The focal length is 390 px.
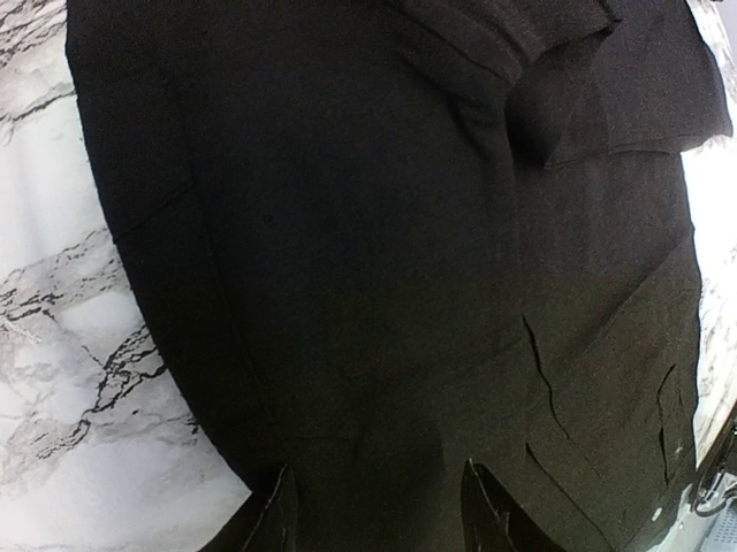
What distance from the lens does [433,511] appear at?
0.114m

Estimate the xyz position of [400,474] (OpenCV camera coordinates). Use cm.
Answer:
(0.7, 5.7, 10.6)

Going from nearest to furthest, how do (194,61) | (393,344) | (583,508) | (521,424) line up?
(194,61) → (393,344) → (521,424) → (583,508)

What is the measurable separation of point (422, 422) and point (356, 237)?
0.056m

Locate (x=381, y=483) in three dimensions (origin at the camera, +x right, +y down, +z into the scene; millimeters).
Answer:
(2, 59, 105)

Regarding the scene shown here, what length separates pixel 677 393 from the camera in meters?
0.193

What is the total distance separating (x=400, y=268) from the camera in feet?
0.327

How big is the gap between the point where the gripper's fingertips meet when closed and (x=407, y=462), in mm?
16

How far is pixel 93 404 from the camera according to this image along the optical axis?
75 mm

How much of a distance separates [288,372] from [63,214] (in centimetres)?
6.7

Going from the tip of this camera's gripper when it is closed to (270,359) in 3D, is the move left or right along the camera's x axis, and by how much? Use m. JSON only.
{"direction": "left", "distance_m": 0.026}

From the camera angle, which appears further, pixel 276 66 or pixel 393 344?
pixel 393 344

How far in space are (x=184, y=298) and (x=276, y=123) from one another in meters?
0.045

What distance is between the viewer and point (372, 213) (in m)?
0.095

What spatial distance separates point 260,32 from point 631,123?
16.2cm

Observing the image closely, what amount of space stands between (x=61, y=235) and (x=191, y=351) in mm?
43

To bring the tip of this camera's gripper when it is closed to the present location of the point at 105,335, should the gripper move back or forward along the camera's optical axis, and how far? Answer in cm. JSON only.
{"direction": "back", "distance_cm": 1.7}

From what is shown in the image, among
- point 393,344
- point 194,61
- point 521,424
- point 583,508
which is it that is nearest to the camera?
point 194,61

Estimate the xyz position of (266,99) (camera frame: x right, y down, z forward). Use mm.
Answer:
(-25, -43, 81)

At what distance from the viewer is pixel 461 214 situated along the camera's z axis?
0.105 m

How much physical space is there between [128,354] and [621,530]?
286 mm

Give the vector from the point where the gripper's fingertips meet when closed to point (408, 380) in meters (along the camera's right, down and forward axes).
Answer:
(0.008, -0.027, 0.011)

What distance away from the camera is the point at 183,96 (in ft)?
0.241

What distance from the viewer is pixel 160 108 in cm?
7.2

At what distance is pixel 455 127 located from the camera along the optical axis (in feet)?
0.331

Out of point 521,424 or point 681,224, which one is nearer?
point 521,424

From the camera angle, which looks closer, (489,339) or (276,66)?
(276,66)
